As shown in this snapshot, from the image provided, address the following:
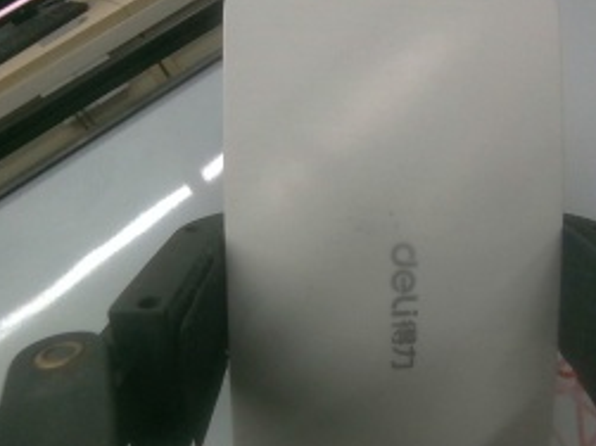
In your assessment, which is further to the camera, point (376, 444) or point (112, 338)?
point (376, 444)

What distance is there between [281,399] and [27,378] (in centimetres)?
4.2

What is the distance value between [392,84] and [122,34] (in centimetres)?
126.0

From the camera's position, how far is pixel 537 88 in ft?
0.29

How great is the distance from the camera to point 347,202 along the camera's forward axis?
0.09m

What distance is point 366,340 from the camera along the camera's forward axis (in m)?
0.09

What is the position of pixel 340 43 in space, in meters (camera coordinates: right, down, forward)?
(0.008, -0.032, 0.090)

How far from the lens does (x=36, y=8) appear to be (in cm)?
148.7

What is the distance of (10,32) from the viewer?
4.711 ft

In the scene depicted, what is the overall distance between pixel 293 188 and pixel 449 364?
0.04 m

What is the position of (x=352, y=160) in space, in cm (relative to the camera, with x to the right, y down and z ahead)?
(1.0, -1.1, 8.9)

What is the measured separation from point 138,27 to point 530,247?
1282 mm

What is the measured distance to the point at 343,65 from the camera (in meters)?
0.09

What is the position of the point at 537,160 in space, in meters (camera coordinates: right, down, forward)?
(0.043, -0.011, 0.090)

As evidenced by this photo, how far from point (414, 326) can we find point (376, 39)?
2.02 inches

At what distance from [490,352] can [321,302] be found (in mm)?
32

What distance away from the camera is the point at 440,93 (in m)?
0.09

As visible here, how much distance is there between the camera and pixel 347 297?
9.0 cm

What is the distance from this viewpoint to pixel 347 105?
89 millimetres
